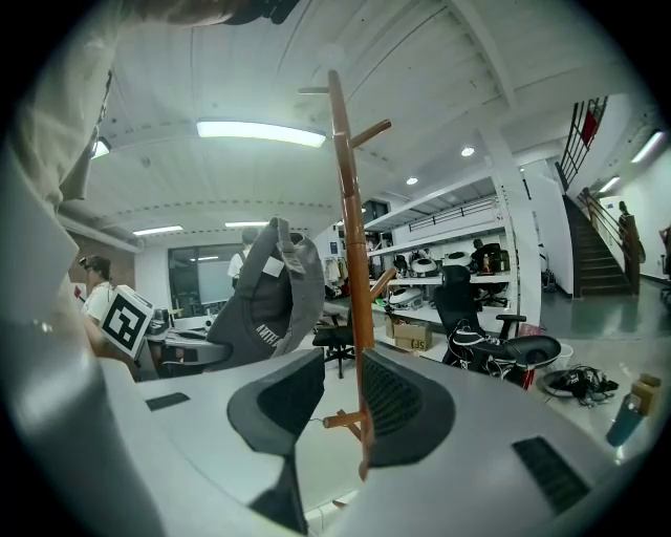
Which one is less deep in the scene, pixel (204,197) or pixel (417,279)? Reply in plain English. The closer one is pixel (417,279).
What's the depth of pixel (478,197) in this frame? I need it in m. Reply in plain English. 1.33 metres.
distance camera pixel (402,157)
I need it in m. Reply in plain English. I'd estimate 2.10 metres.
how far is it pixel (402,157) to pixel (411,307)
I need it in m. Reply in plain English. Best guess: 2.28 metres.
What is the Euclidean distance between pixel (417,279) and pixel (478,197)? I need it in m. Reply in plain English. Just about 1.20 metres.
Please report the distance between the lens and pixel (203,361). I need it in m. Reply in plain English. Approximately 0.17 metres.
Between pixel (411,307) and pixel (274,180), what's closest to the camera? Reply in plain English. That's pixel (411,307).
